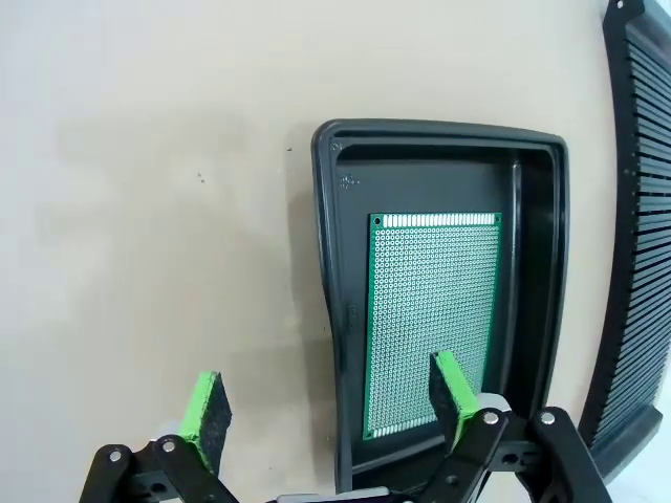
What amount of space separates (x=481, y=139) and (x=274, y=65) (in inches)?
3.64

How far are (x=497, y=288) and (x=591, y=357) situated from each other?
0.535 ft

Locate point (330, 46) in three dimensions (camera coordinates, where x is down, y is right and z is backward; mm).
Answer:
(-90, -1, -146)

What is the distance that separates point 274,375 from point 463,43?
0.191m

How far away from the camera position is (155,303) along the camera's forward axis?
0.138 m

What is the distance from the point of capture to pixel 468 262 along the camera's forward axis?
18.9 cm

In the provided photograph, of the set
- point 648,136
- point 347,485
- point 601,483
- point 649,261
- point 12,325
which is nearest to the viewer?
point 601,483

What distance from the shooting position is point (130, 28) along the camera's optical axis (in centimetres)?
11.5

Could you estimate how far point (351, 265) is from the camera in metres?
0.165

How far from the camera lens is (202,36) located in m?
0.126

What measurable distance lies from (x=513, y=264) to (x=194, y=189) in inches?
6.71

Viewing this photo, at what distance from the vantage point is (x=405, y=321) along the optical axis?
0.181m

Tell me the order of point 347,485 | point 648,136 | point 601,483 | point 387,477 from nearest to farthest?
point 601,483, point 347,485, point 387,477, point 648,136

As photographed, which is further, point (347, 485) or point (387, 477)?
point (387, 477)

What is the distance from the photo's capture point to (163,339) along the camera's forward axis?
0.463 ft

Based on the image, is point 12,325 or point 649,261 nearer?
point 12,325

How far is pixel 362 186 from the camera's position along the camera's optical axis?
16.1 centimetres

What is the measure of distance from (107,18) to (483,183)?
0.633 feet

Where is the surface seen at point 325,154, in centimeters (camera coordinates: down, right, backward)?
(-3.3, -0.3, -12.1)

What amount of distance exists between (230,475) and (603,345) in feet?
1.005

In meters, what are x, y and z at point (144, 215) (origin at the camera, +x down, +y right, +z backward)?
(-0.015, -0.072, -0.131)

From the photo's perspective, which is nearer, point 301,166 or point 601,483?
point 601,483

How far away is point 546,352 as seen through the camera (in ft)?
0.618
